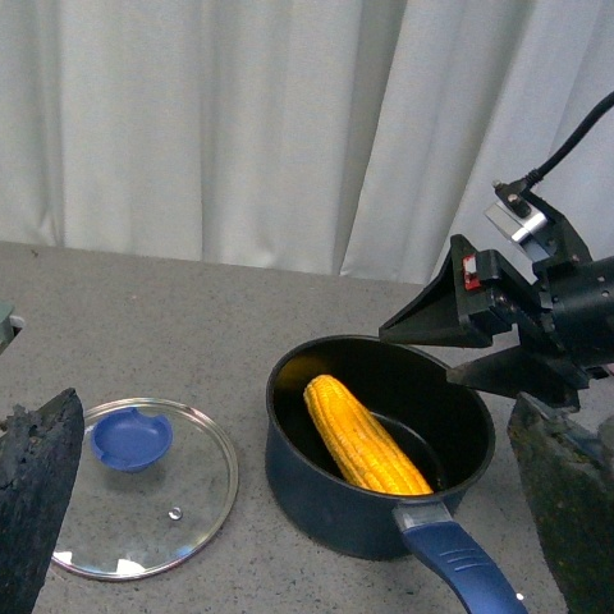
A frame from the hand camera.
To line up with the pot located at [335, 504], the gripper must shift right.
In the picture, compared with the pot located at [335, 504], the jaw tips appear higher.
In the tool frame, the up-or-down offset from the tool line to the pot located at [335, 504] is 0.21 metres down.
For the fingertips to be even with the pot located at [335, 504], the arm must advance 0.15 metres.
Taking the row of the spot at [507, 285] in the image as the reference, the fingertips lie below it.
